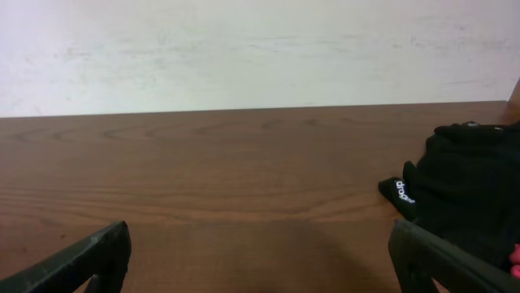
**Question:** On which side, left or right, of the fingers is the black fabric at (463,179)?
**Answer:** Right

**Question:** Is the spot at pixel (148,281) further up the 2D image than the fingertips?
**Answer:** No

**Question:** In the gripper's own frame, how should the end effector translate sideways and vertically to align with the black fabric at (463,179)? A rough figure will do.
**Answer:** Right by 242 mm / down by 93 mm

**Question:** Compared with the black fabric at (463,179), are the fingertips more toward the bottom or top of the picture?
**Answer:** Bottom

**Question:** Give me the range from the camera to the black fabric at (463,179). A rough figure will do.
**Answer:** About 308 mm

